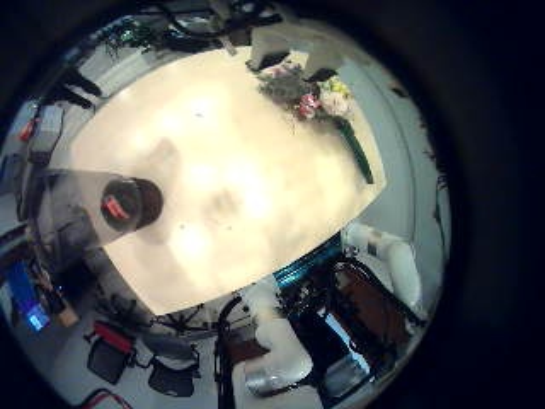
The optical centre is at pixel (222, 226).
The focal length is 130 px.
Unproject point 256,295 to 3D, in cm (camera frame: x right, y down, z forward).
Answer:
(10.6, 21.4, 35.8)

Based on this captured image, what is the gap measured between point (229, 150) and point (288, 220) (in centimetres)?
23.5

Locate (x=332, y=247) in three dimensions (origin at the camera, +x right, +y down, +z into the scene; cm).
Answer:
(44.1, 8.5, 40.1)

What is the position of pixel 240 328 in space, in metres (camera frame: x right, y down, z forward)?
(0.260, 1.395, 1.449)

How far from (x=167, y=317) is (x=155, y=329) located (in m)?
0.44

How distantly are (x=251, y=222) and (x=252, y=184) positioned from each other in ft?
0.30

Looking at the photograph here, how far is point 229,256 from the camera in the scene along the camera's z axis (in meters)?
0.34

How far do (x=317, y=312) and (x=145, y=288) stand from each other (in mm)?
972

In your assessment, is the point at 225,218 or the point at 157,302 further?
the point at 157,302

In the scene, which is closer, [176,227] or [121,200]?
[121,200]

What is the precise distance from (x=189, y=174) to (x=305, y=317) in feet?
3.50

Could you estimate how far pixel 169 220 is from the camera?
306 millimetres

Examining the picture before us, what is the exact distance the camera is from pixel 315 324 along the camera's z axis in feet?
1.98

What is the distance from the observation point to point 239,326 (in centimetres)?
143.5

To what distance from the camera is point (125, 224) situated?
6.73 inches

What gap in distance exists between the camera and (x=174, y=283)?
349 mm

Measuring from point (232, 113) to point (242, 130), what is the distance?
55 millimetres

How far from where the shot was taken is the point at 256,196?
30.1 cm

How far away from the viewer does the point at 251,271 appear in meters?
0.35

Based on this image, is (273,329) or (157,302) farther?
(157,302)

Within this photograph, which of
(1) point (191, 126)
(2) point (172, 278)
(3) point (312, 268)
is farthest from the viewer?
(3) point (312, 268)

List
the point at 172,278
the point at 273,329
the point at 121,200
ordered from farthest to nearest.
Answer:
the point at 172,278 → the point at 273,329 → the point at 121,200

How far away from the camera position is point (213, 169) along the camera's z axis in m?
0.28
